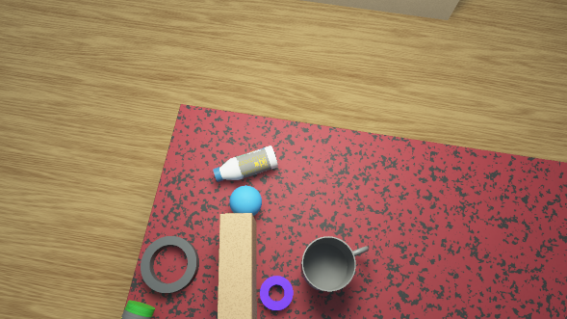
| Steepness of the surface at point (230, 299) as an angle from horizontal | 0° |
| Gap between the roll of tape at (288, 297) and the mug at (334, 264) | 1 inch |
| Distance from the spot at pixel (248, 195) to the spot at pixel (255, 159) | 3 inches |
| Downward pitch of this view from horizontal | 70° |
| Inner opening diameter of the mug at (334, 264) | 4 inches |
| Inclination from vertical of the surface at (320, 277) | 90° |
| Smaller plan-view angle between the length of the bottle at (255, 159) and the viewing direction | 74° |
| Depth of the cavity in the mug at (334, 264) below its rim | 4 inches |
